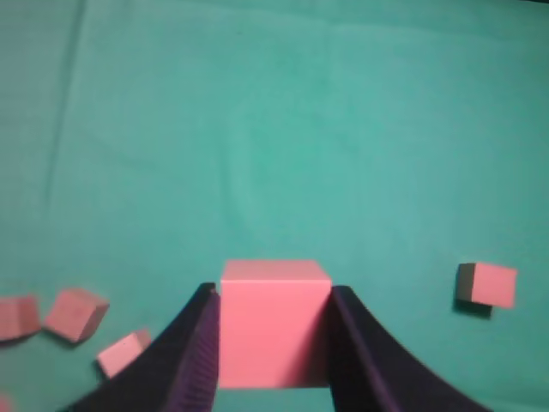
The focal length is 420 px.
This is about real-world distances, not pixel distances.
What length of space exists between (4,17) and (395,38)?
36.6 centimetres

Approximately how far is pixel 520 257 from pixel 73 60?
1.397 ft

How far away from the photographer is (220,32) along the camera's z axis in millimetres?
393

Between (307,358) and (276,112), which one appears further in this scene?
(276,112)

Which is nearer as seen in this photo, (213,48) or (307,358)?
(307,358)

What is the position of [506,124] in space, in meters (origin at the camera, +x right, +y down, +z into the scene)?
(0.204, -0.059, 0.376)

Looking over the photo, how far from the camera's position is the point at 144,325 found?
342 millimetres

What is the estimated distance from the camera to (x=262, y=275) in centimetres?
11.4

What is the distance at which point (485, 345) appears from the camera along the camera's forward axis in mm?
338

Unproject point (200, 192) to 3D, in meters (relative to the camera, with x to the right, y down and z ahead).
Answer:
(-0.066, 0.002, 0.364)

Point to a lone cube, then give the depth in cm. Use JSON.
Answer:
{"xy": [487, 284], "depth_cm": 31.8}

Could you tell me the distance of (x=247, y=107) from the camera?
37.9 centimetres

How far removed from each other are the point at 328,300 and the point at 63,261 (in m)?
0.309

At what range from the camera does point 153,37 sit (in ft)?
1.286

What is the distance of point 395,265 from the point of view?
0.351 meters

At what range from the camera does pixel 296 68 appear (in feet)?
1.267

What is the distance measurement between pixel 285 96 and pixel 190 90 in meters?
0.086

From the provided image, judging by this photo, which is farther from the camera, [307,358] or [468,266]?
[468,266]
